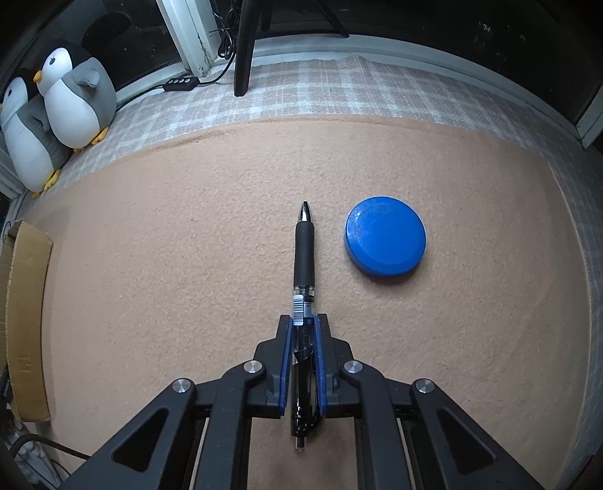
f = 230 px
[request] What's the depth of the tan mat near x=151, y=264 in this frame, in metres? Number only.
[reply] 0.150
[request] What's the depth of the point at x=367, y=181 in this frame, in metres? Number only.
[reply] 0.156
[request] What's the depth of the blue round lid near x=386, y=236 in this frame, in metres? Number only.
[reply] 0.129
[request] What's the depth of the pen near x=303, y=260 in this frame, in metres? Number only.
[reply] 0.131
